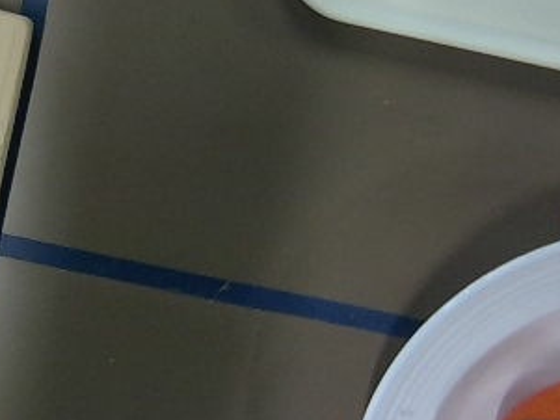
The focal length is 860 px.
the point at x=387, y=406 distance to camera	36.8 centimeters.
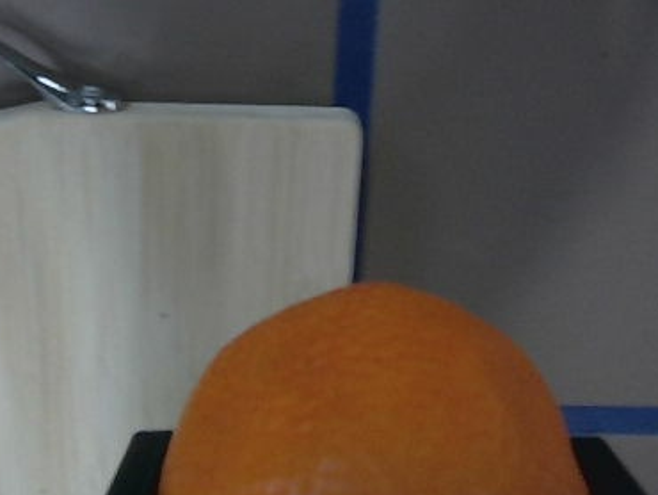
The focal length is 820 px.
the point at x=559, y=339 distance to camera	24.7 centimeters.
